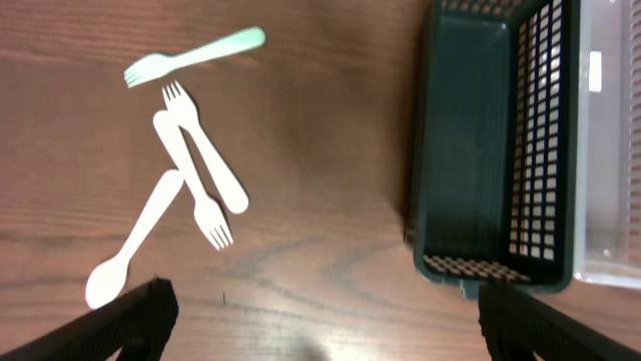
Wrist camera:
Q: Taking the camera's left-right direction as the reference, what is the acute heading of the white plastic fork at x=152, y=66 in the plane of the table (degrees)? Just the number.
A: 19
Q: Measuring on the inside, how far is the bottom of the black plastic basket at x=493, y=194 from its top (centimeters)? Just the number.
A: 8.7
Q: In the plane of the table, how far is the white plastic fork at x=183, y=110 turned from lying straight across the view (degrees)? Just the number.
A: 58
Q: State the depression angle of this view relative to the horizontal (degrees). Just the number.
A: 84
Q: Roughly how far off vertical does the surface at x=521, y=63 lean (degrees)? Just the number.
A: 4
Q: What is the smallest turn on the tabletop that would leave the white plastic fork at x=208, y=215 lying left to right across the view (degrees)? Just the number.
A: 62
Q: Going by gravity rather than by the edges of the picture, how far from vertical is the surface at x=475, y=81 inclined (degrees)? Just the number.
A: 90
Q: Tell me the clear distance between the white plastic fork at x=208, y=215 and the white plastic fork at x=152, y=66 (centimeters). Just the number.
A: 3.6
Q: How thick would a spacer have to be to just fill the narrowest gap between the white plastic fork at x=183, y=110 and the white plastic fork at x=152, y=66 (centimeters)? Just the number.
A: 1.0
